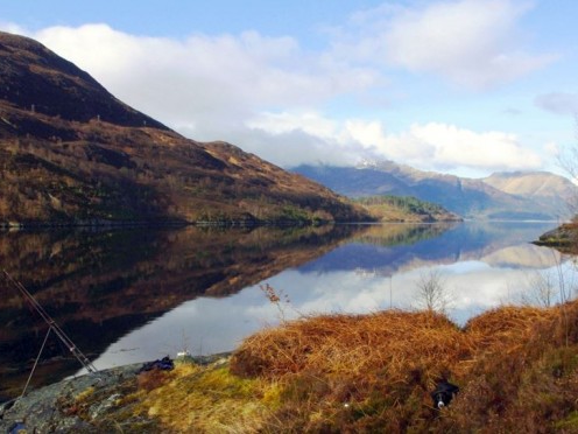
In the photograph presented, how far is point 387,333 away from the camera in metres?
11.6

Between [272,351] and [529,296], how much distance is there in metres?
25.3

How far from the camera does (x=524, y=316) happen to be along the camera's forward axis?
1214cm

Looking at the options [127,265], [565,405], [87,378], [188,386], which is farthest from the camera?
[127,265]

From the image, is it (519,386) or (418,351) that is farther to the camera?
(418,351)

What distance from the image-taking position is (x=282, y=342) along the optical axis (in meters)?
11.9

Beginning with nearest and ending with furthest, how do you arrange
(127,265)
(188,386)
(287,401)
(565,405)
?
(565,405)
(287,401)
(188,386)
(127,265)

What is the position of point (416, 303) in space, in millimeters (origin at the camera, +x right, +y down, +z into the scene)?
(8481, 5784, 35282)

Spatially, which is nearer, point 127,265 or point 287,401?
point 287,401

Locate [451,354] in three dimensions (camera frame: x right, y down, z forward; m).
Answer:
(3.23, 2.72, 10.55)

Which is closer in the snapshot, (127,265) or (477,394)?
(477,394)

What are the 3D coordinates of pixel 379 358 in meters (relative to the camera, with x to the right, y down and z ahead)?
(1.76, 2.77, 10.35)

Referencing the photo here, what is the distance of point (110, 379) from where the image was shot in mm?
14910

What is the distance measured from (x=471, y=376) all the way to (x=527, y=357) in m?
0.97

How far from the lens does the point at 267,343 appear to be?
11860 mm

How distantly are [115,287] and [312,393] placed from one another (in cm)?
4132

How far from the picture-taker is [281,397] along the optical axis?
1004 cm

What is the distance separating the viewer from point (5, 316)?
111ft

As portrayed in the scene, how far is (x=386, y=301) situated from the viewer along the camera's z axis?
41.7m

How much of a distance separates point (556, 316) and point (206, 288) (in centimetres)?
4018

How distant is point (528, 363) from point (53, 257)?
67.0 metres

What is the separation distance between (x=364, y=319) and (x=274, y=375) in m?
3.10

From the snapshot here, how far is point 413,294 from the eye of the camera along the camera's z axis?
42905mm
